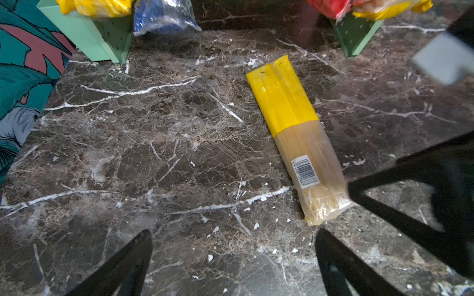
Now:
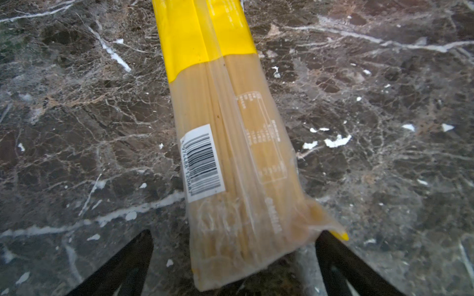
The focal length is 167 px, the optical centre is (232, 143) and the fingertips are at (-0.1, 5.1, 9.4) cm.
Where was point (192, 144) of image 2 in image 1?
[300, 163]
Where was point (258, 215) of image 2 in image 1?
[336, 192]
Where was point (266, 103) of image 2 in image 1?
[329, 145]
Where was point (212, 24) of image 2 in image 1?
[295, 104]
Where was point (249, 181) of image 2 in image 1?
[330, 179]
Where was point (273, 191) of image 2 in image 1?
[340, 183]
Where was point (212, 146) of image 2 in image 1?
[310, 164]
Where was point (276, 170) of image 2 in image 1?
[338, 175]
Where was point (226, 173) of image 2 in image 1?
[319, 175]
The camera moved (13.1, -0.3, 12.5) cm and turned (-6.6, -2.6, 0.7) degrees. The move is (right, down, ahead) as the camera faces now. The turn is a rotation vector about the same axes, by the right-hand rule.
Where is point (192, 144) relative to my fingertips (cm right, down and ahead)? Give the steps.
Match in image 1: (300, 163)
Lens distortion: small
Without the rotation = (300, 163) rotated by (6.6, 2.6, -0.7) degrees = (309, 143)
Shift in x = 309 − 192 = 117 px
Pixels from centre = 309 − 232 = 77 px
Depth = (focal length × move right − pixels from centre × move ahead) / shift = (167 × 13.1 − 77 × 12.5) / 117 = (2187.7 − 962.5) / 117 = 1225.2 / 117 = 10.5 cm
Right of the camera = (x − centre x) × depth / focal length = (192 − 232) × 10.5 / 167 = -2.5 cm
Down from the camera = (y − centre y) × depth / focal length = (144 − 143) × 10.5 / 167 = 0.1 cm
From the fingertips = (right, down, depth) − fingertips = (-2.5, 0.1, 10.5) − (-0.1, 5.1, 9.4) = (-2.4, -5.0, 1.1) cm
If I closed now, would that point be between the fingertips? no
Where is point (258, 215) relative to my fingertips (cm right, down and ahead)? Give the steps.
Match in image 1: (336, 192)
Lens distortion: small
Without the rotation = (336, 192) rotated by (6.6, 2.6, -0.7) degrees = (344, 172)
Shift in x = 344 − 258 = 86 px
Pixels from centre = 344 − 232 = 112 px
Depth = (focal length × move right − pixels from centre × move ahead) / shift = (167 × 13.1 − 112 × 12.5) / 86 = (2187.7 − 1400) / 86 = 787.7 / 86 = 9.2 cm
Right of the camera ≈ 1.4 cm
Down from the camera ≈ 3.8 cm
From the fingertips = (right, down, depth) − fingertips = (1.4, 3.8, 9.2) − (-0.1, 5.1, 9.4) = (1.5, -1.3, -0.2) cm
If I closed now, would that point be between the fingertips? maybe
